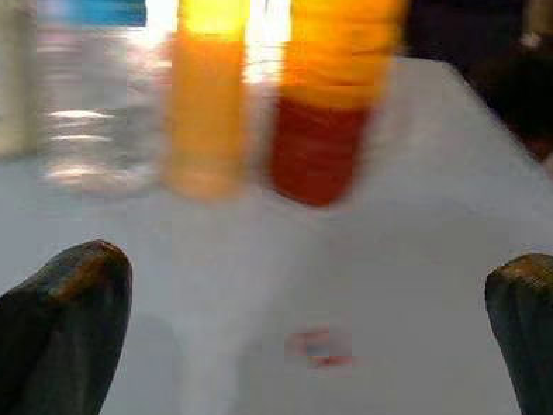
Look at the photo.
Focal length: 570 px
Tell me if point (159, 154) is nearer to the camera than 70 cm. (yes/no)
yes

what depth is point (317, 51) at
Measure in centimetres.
30.4 cm

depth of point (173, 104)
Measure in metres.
0.306 m

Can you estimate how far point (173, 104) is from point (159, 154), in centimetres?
3.0 cm

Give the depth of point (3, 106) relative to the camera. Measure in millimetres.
317 mm

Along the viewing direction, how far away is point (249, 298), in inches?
9.9 in

